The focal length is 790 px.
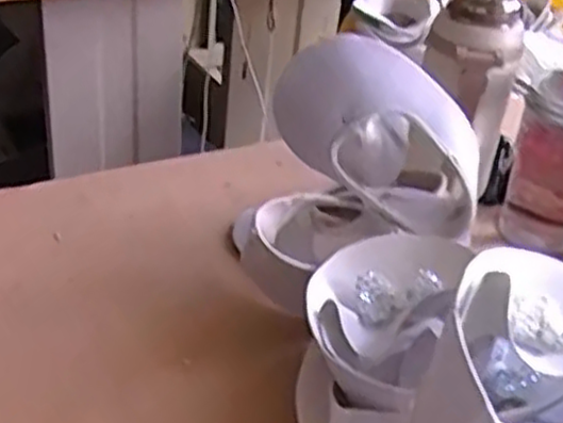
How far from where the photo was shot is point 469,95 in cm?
66.9

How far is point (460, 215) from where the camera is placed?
24.24 inches

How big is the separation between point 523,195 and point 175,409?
34.9cm

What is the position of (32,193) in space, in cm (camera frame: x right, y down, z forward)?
(-21.4, -1.6, 67.5)

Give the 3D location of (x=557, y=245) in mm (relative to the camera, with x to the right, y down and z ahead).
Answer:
(239, 30, 697)

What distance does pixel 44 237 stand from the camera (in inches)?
24.22

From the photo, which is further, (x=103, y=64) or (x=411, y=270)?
(x=103, y=64)

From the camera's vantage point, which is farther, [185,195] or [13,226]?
[185,195]

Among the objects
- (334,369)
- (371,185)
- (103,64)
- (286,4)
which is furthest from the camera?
(286,4)

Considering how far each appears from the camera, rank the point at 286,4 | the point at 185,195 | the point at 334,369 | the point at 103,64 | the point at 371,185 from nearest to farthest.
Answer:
the point at 334,369, the point at 371,185, the point at 185,195, the point at 103,64, the point at 286,4

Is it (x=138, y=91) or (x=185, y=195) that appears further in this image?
(x=138, y=91)

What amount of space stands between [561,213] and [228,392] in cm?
33.3

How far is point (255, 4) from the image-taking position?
74.12 inches

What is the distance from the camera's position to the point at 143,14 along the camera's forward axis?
1.535 m

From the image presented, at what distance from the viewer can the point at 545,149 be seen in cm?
65.7

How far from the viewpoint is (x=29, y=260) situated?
59.5 cm

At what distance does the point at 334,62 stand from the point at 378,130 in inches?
2.34

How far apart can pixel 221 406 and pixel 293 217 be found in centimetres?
17.3

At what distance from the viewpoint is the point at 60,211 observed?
0.646 meters

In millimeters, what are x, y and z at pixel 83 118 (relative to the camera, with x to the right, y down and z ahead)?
(-416, -195, 1657)

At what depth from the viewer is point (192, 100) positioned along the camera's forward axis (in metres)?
1.915

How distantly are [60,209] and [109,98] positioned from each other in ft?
3.398

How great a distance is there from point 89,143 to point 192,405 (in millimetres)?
1268
